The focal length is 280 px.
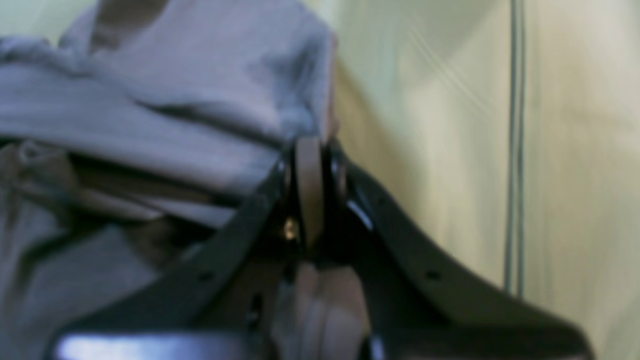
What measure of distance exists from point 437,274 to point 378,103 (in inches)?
5.37

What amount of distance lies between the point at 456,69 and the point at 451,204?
3.57 inches

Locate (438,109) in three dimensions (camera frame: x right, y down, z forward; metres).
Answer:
(0.073, -0.043, 0.171)

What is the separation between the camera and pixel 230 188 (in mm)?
133

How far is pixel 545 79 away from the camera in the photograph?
0.566 feet

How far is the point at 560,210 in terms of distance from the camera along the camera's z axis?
148mm

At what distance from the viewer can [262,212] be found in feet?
0.261

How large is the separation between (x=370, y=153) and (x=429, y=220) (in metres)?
0.050

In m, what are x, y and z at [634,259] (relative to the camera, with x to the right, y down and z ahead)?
(0.160, 0.041, 0.138)

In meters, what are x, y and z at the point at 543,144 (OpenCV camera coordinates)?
(0.129, -0.021, 0.160)

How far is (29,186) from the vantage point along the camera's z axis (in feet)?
0.462

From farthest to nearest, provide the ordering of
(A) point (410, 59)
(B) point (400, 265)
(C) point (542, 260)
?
(A) point (410, 59) → (C) point (542, 260) → (B) point (400, 265)

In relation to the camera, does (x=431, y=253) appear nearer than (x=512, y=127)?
Yes

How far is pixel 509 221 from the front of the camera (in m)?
0.148

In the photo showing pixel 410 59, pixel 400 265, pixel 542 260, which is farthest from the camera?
pixel 410 59

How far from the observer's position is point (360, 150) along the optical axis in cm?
16.6

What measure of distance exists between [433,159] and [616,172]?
0.101 m

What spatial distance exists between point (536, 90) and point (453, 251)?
0.116 m

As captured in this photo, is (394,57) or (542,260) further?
(394,57)

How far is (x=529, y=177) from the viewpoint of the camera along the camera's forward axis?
15.4 centimetres

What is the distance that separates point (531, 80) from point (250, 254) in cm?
20.0

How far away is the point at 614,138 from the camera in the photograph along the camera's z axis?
6.23 inches

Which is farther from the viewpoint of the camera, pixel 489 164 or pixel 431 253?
pixel 489 164
